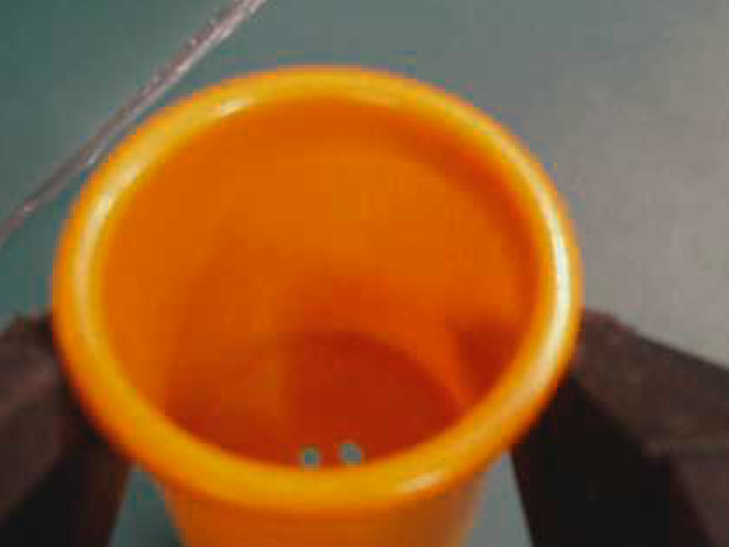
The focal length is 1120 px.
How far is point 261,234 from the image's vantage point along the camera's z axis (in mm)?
150

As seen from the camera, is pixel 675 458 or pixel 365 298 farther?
pixel 365 298

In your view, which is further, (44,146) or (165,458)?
(44,146)

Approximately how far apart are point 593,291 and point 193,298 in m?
0.095

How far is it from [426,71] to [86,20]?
8.7 centimetres

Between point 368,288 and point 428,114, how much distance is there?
3.3 centimetres

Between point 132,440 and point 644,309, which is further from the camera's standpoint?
point 644,309

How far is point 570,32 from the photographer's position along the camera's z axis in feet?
0.875

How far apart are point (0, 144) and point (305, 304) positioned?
4.67 inches

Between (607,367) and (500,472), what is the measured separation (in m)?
0.085

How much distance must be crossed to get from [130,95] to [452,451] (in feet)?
0.563

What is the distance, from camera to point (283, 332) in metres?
0.162

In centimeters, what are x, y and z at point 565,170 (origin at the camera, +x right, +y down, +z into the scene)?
(4.2, -2.2, 23.7)

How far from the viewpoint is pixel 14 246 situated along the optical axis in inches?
9.01

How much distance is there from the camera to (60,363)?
115mm

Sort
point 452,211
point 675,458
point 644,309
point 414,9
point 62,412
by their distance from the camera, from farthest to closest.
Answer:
1. point 414,9
2. point 644,309
3. point 452,211
4. point 62,412
5. point 675,458

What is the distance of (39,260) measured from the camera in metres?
0.226

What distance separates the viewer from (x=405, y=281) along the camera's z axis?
15.5 centimetres

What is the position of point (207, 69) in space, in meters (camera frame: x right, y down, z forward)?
(-0.037, -0.048, 0.262)

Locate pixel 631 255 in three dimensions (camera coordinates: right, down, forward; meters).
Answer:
(0.053, -0.004, 0.222)

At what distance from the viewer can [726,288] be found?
217 millimetres

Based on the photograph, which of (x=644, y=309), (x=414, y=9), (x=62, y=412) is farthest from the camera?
(x=414, y=9)

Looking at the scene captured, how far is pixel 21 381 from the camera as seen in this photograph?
4.09 inches
